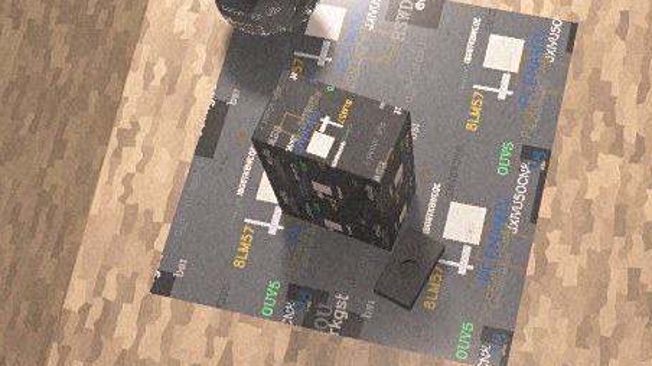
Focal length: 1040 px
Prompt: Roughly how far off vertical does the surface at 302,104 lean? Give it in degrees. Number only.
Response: 90

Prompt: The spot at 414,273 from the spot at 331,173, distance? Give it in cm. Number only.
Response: 15.7

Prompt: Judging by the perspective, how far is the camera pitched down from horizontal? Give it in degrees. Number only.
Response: 67

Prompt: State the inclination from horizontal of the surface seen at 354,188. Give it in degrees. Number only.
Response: 90

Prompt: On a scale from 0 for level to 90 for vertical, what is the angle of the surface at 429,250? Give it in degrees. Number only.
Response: 0

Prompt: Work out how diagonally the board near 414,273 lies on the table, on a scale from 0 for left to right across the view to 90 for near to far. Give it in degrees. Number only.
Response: 60

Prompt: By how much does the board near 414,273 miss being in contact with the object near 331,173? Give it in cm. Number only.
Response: 0.5

